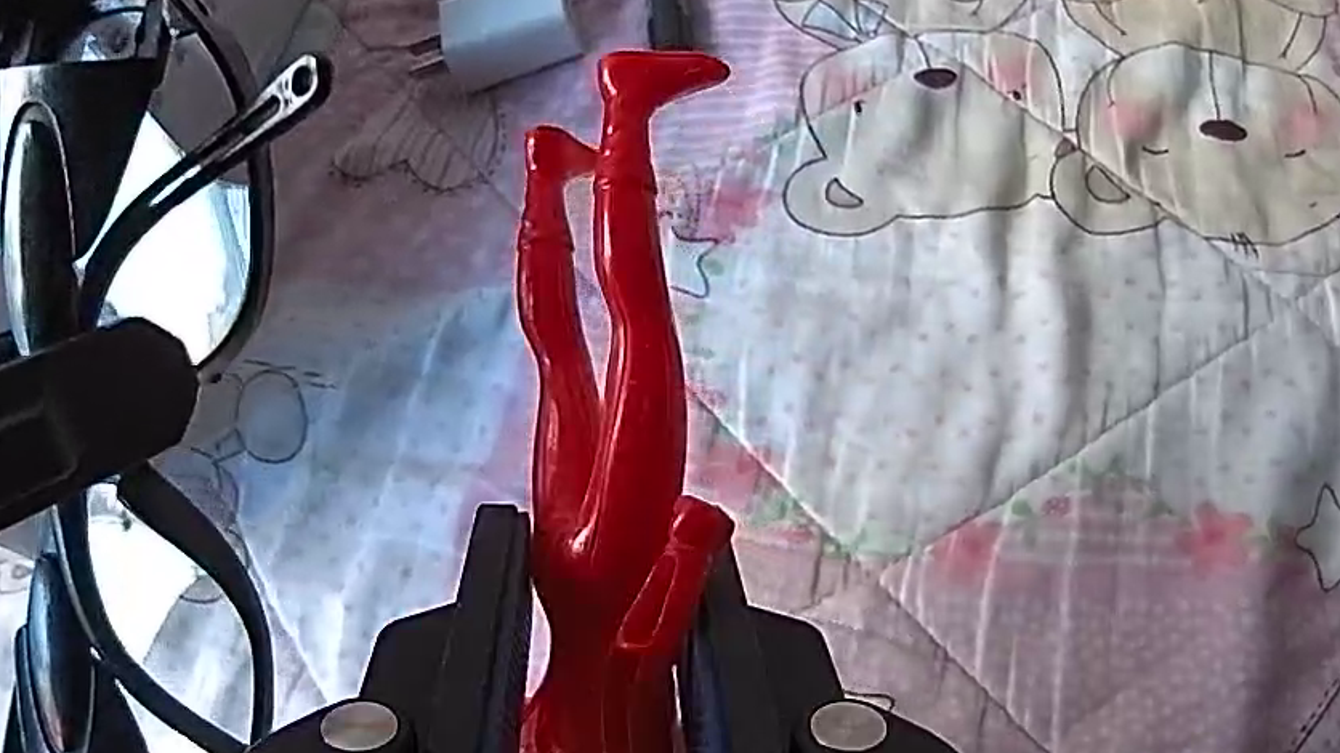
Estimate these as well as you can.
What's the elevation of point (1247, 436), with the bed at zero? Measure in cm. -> 0.0
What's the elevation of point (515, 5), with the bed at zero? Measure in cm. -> 1.6
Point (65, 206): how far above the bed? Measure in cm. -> 14.9
